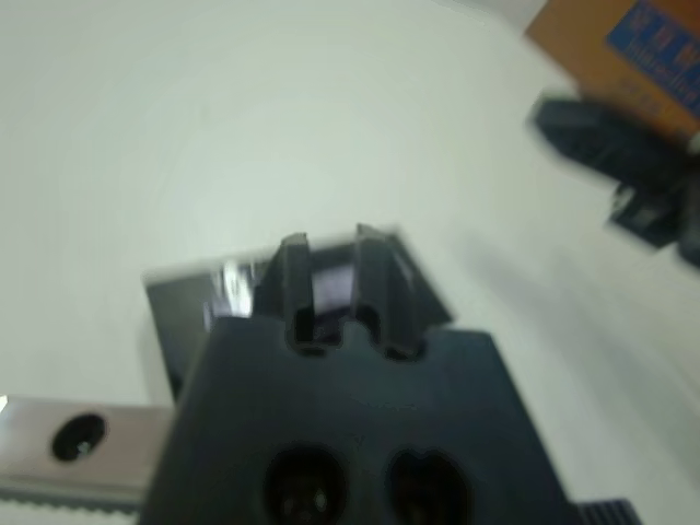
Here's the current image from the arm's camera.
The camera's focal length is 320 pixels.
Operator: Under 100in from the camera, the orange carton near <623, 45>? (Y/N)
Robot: Y
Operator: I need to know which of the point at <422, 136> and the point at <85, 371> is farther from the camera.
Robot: point at <422, 136>
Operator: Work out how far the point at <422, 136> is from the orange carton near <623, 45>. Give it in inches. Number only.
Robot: 49.1
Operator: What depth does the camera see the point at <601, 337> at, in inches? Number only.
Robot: 9.1
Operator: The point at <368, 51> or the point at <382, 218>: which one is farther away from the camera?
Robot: point at <368, 51>
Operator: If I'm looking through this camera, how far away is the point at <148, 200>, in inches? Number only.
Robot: 6.3
